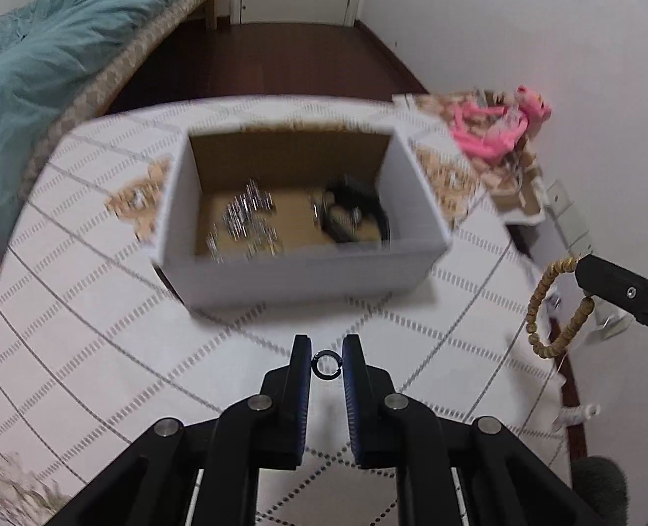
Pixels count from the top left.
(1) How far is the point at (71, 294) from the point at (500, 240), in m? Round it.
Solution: The distance is about 0.42 m.
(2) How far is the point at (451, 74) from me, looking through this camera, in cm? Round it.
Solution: 100 cm.
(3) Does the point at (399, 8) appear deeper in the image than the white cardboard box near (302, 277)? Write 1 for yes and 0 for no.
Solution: 1
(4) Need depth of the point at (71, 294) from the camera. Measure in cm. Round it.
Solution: Approximately 19 cm.
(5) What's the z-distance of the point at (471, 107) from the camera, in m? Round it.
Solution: Roughly 0.77 m.
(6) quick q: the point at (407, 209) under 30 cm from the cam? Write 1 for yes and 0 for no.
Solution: 1
